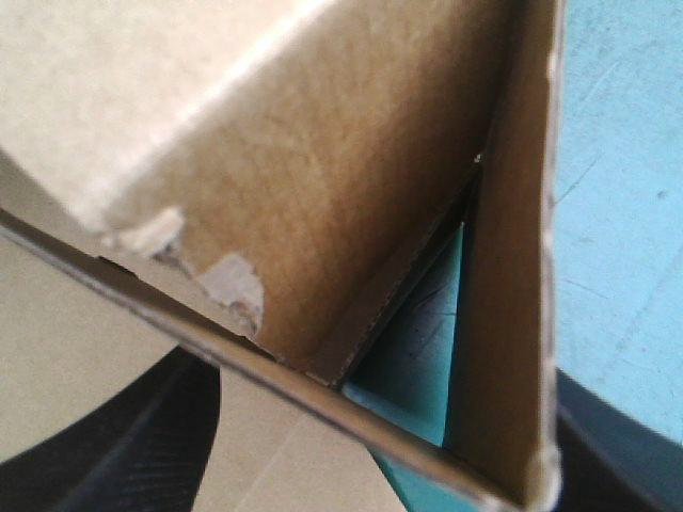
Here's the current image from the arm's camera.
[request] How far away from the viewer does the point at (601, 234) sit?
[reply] 242 mm
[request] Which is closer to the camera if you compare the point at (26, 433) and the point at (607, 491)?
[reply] the point at (607, 491)
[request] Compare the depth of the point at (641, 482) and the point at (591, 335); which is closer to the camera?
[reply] the point at (641, 482)
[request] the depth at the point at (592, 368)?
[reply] 231 mm
